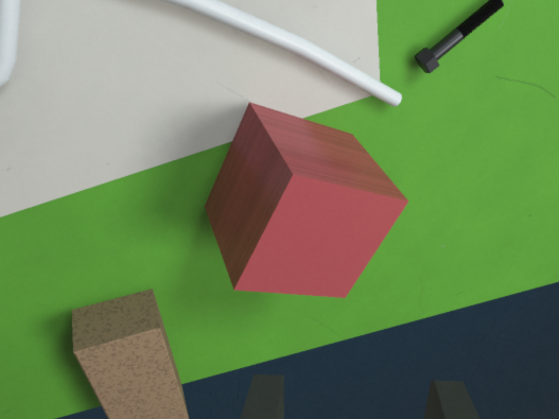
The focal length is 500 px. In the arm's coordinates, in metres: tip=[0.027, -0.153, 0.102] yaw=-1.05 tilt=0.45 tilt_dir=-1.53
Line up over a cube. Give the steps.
Cube: pixel (298, 206)
Spot straight below the gripper: (190, 58)
Gap right in the image ≈ 0.021 m
Gap up in the image ≈ -0.033 m
Image right, in the arm's axes = (cos(yaw), sin(yaw)) = (cos(-1.05), sin(-1.05)) = (0.498, -0.867)
Image up, in the arm's axes = (-sin(yaw), cos(yaw)) = (0.867, 0.498)
Move = gap right × image right + gap up × image up = 0.021 × (0.498, -0.867) + (-0.033) × (0.867, 0.498) = (-0.018, -0.035) m
Target = tip + move = (0.027, -0.153) + (-0.018, -0.035) = (0.009, -0.188) m
Distance to move = √((-0.018)² + (-0.035)²) = 0.039 m
Already lined up (within 0.02 m)? 0.039 ≥ 0.02, so no
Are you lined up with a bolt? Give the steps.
Bolt: pixel (456, 35)
Spot straight below the gripper: (190, 58)
Gap right in the image ≈ 0.108 m
Gap up in the image ≈ -0.002 m
Image right, in the arm's axes = (cos(yaw), sin(yaw)) = (cos(-1.05), sin(-1.05)) = (0.498, -0.867)
Image up, in the arm's axes = (-sin(yaw), cos(yaw)) = (0.867, 0.498)
Move = gap right × image right + gap up × image up = 0.108 × (0.498, -0.867) + (-0.002) × (0.867, 0.498) = (0.052, -0.095) m
Target = tip + move = (0.027, -0.153) + (0.052, -0.095) = (0.079, -0.248) m
Distance to move = √(0.052² + (-0.095)²) = 0.108 m
Lined up (within 0.02 m)? 0.108 ≥ 0.02, so no
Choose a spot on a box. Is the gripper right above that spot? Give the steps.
Box: pixel (129, 364)
Spot straight below the gripper: (190, 58)
Gap right in the image ≈ -0.052 m
Gap up in the image ≈ -0.126 m
Image right, in the arm's axes = (cos(yaw), sin(yaw)) = (cos(-1.05), sin(-1.05)) = (0.498, -0.867)
Image up, in the arm's axes = (-sin(yaw), cos(yaw)) = (0.867, 0.498)
Move = gap right × image right + gap up × image up = -0.052 × (0.498, -0.867) + (-0.126) × (0.867, 0.498) = (-0.135, -0.018) m
Target = tip + move = (0.027, -0.153) + (-0.135, -0.018) = (-0.108, -0.171) m
Distance to move = √((-0.135)² + (-0.018)²) = 0.136 m
Lined up (within 0.02 m)? 0.136 ≥ 0.02, so no
